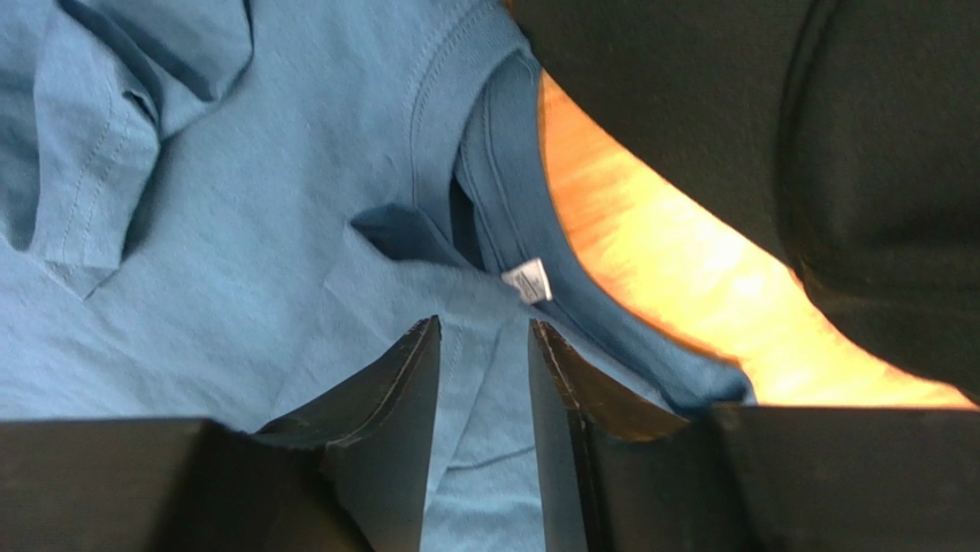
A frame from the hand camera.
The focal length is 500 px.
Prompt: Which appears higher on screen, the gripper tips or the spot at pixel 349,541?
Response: the gripper tips

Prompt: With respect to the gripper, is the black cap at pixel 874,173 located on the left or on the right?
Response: right

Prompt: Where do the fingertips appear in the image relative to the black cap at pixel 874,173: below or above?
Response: below

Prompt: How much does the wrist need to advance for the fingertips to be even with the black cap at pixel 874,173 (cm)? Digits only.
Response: 0.6

